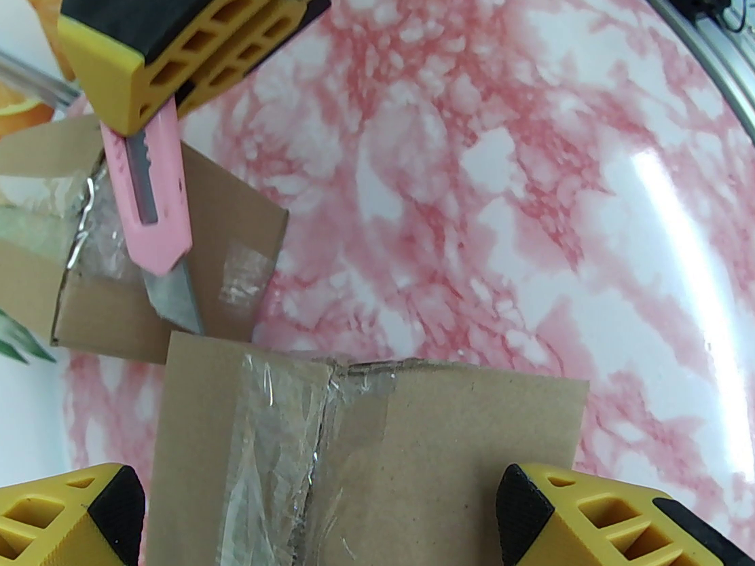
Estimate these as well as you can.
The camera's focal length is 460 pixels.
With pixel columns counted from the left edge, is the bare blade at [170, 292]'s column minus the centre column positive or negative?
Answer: Negative.
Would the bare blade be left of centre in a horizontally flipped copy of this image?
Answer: No.
